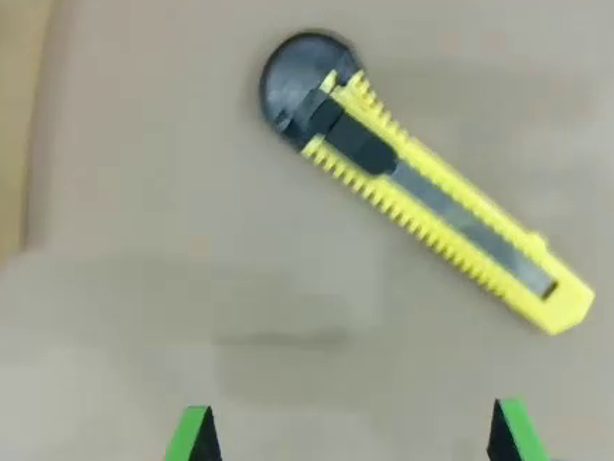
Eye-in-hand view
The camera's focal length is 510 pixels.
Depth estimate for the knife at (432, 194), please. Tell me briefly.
Along the camera's viewing axis, the knife at (432, 194) is 17.2 cm out.
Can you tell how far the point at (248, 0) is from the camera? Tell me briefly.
The point at (248, 0) is at a depth of 16.9 cm.
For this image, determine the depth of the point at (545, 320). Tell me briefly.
The z-distance from the camera to the point at (545, 320) is 17.5 cm.
